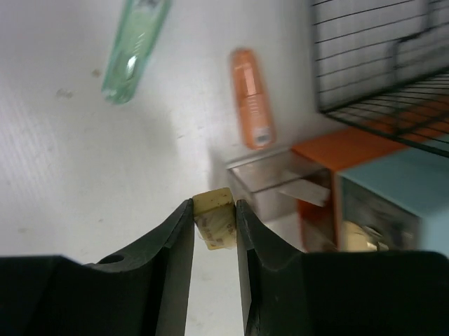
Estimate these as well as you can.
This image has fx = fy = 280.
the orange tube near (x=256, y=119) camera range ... 23.7 cm
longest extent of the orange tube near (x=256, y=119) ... 8.4 cm
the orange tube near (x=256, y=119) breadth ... 2.6 cm
